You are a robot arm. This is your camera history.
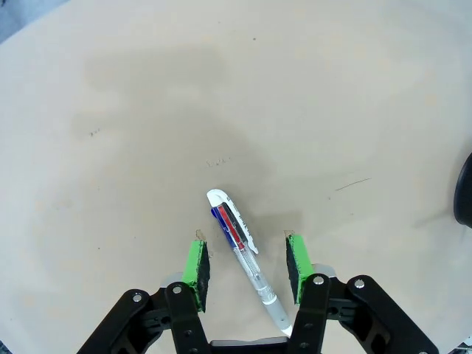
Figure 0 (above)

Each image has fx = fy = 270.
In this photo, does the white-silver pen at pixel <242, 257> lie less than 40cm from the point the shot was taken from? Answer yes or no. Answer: Yes.
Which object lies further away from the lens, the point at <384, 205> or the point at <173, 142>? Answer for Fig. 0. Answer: The point at <384, 205>.
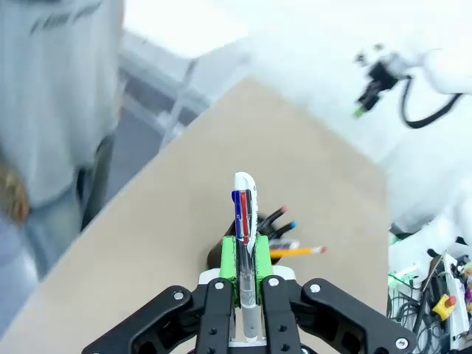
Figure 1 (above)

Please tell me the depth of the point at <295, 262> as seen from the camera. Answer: 47.1cm.
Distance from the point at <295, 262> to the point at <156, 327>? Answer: 42.4cm.
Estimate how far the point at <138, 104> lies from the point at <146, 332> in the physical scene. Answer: 206.3cm.
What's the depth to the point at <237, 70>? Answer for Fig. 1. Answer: 182.7cm.
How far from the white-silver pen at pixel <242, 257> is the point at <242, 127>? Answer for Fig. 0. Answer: 8.0cm.
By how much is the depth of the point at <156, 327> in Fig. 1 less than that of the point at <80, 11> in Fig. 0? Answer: 3.4cm.
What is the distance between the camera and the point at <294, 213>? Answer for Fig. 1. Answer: 54.7cm.
